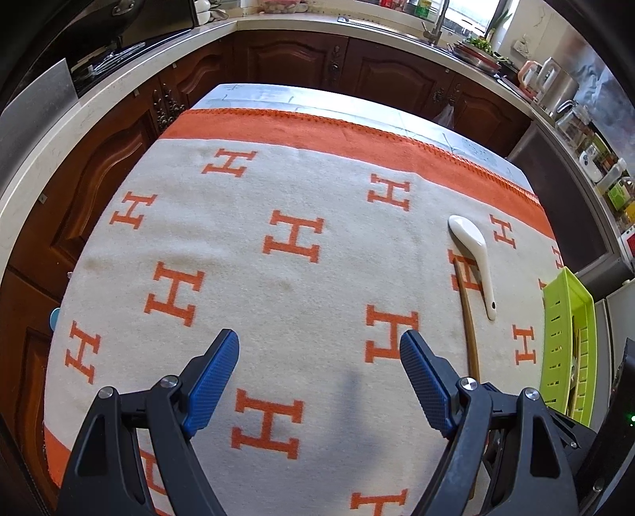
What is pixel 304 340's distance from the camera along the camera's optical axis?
0.544 feet

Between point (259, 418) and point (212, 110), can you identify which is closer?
point (259, 418)

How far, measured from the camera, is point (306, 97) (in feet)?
1.067

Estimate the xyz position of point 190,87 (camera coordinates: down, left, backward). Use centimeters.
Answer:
(-43.1, 29.9, -40.0)

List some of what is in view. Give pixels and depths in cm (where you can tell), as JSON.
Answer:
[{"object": "cream blanket", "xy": [277, 190], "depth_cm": 22.1}, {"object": "green basket", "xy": [567, 337]}]

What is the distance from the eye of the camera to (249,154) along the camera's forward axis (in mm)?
240

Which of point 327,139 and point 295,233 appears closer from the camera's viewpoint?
point 295,233

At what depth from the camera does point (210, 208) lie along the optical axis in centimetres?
20.3

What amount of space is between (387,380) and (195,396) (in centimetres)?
13.5

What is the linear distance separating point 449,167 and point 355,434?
0.336m

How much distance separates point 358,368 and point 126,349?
179 millimetres

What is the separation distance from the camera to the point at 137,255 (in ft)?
0.569

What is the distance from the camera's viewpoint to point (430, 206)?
240mm

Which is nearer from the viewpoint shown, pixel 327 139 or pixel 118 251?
pixel 118 251

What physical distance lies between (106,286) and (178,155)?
6.65 inches

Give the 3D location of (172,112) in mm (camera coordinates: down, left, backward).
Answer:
(-328, 303, -367)

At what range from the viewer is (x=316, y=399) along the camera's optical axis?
5.85 inches

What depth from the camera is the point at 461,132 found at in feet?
2.282
